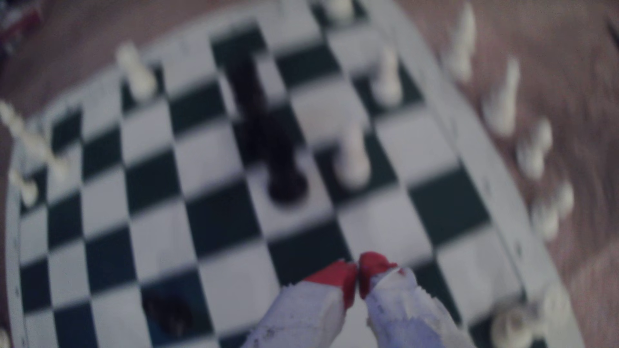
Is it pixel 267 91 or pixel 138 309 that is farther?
pixel 267 91

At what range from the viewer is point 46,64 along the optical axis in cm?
27.6

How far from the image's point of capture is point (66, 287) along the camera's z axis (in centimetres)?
17.8

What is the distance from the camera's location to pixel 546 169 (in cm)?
20.0

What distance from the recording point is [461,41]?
208 mm

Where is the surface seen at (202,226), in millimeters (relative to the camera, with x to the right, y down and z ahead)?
(-63, 23, 195)

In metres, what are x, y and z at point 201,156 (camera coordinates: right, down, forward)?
(-0.069, -0.015, 0.214)

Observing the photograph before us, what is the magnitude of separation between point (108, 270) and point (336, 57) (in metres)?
0.188

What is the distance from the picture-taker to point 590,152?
0.203 meters

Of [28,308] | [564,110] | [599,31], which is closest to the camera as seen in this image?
[28,308]

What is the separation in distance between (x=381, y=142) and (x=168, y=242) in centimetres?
12.5

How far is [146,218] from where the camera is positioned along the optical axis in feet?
0.651

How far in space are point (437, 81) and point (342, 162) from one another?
0.288 ft

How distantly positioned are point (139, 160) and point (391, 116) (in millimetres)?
150

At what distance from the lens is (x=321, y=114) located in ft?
0.728

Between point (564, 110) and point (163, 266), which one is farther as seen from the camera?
point (564, 110)

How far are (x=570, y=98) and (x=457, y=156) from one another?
111 mm

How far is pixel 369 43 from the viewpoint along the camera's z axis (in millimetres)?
245

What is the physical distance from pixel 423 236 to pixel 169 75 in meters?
0.193

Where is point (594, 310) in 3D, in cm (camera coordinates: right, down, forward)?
(14.9, 7.2, 15.7)

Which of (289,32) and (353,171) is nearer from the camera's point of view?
(353,171)

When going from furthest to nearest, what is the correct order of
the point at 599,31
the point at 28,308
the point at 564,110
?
the point at 599,31
the point at 564,110
the point at 28,308

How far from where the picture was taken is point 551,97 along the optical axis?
8.75 inches
